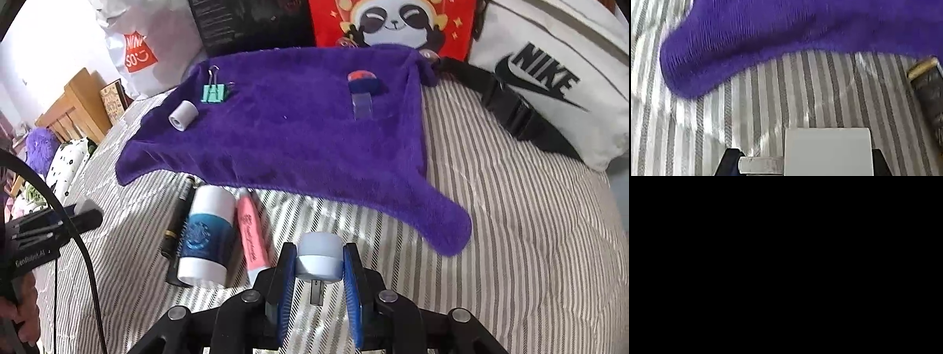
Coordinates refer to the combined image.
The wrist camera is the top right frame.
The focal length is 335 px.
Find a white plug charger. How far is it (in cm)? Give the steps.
Position in the image: (828, 170)
Endpoints: (783, 170), (873, 170)
Size in pixels = 873 - 783 = 90 px
Actual size ~ 2.7 cm
Distance from the camera = focal length * actual size / size in pixels = 335 * 2.7 / 90 = 10.1 cm
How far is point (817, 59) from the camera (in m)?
0.209
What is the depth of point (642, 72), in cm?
18.9
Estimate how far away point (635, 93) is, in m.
0.180
